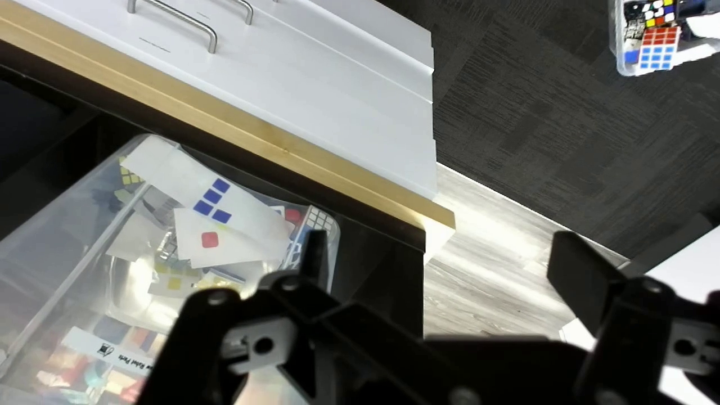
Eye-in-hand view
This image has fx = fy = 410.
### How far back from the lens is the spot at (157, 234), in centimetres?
37.1 centimetres or so.

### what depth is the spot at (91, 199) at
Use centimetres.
35.0 centimetres or so.

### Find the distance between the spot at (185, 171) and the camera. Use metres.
It's roughly 0.416 metres from the lens.

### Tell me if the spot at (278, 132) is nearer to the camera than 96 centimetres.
yes

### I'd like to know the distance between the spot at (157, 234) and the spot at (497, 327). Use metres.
Somewhere around 1.950 metres.

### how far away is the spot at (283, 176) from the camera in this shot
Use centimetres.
The spot at (283, 176) sits about 45.8 centimetres away.

